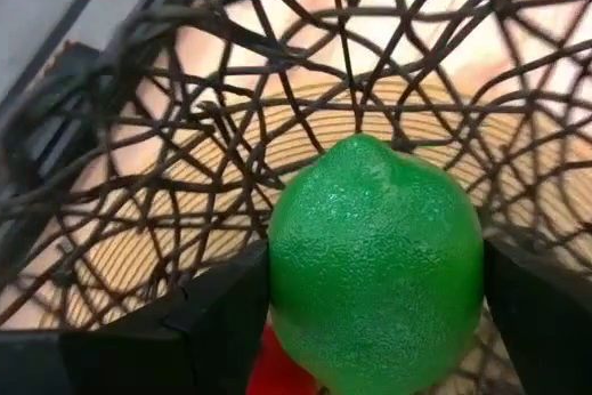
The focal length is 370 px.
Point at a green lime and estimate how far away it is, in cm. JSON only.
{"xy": [371, 269], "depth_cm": 8.6}
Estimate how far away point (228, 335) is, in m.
0.078
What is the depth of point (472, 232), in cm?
9.7
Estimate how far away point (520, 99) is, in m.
0.151
